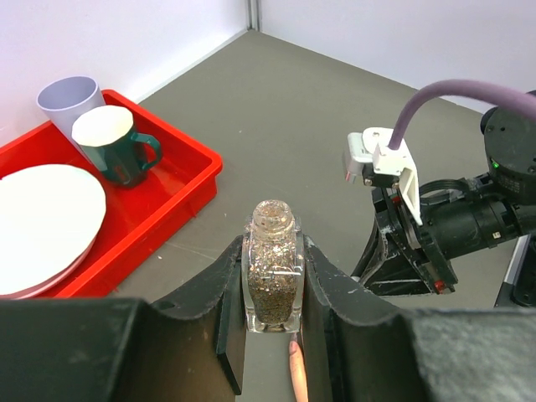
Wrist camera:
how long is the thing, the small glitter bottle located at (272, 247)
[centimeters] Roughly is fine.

about 5 cm

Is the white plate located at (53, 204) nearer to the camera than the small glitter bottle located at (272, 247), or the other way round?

the small glitter bottle

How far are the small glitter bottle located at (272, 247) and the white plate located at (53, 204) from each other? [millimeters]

about 501 mm

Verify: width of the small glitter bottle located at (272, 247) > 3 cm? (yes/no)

no

